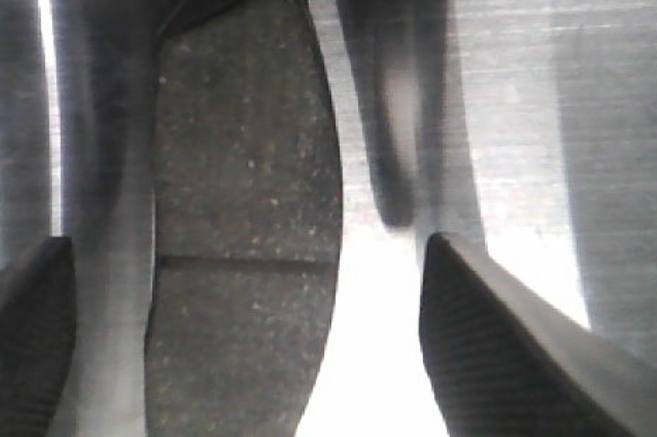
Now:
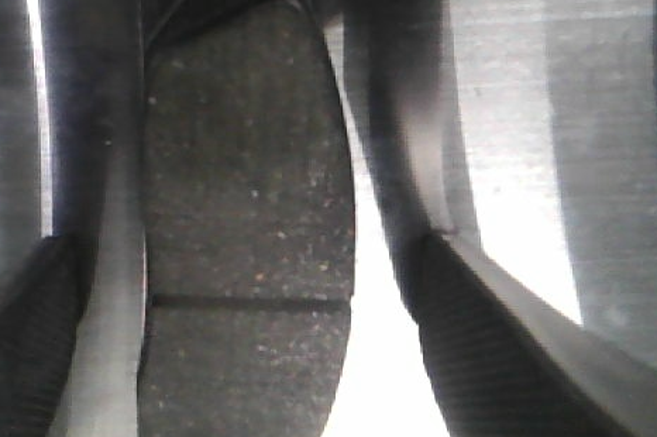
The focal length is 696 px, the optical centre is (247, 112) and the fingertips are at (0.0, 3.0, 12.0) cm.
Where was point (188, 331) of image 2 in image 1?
[191, 291]
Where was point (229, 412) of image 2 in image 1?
[227, 367]
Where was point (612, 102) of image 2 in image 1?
[621, 90]
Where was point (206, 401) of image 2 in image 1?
[207, 356]
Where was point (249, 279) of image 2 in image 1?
[246, 242]
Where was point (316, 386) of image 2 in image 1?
[306, 344]
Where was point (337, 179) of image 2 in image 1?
[323, 151]
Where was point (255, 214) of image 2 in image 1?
[252, 183]
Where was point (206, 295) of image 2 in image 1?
[208, 256]
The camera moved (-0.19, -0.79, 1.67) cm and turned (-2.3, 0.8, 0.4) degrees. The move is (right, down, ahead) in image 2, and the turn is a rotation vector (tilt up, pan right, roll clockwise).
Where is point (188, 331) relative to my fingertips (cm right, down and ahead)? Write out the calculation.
In image 1: (191, 291)
Lens distortion: small
Without the rotation = (191, 291) rotated by (2.3, -0.8, -0.4) degrees = (183, 262)
Shift in y = 262 − 331 = -69 px
Pixels from centre = 262 − 112 = 150 px
Depth = (focal length × move down − pixels from centre × move ahead) ÷ shift = (696 × (-0.79) − 150 × 1.67) ÷ (-69) = (-549.84 − 250.5) ÷ (-69) = -800.34 ÷ (-69) = 11.6 cm
Right of the camera = (x − centre x) × depth ÷ focal length = (188 − 247) × 11.6 ÷ 696 = -1.0 cm
Down from the camera = (y − centre y) × depth ÷ focal length = (331 − 112) × 11.6 ÷ 696 = 3.6 cm
Offset = (right, down, depth) − fingertips = (-1.0, 3.6, 11.6) − (0.0, 3.0, 12.0) = (-1.0, 0.6, -0.4) cm
Is that point where the fingertips would close? yes
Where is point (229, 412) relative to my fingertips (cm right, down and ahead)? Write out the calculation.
In image 1: (227, 367)
Lens distortion: small
Without the rotation = (227, 367) rotated by (2.3, -0.8, -0.4) degrees = (219, 336)
Shift in y = 336 − 412 = -76 px
Pixels from centre = 336 − 112 = 224 px
Depth = (focal length × move down − pixels from centre × move ahead) ÷ shift = (696 × (-0.79) − 224 × 1.67) ÷ (-76) = (-549.84 − 374.08) ÷ (-76) = -923.92 ÷ (-76) = 12.2 cm
Right of the camera = (x − centre x) × depth ÷ focal length = (229 − 247) × 12.2 ÷ 696 = -0.3 cm
Down from the camera = (y − centre y) × depth ÷ focal length = (412 − 112) × 12.2 ÷ 696 = 5.3 cm
Offset = (right, down, depth) − fingertips = (-0.3, 5.3, 12.2) − (0.0, 3.0, 12.0) = (-0.3, 2.3, 0.2) cm
Is that point where the fingertips would close? no
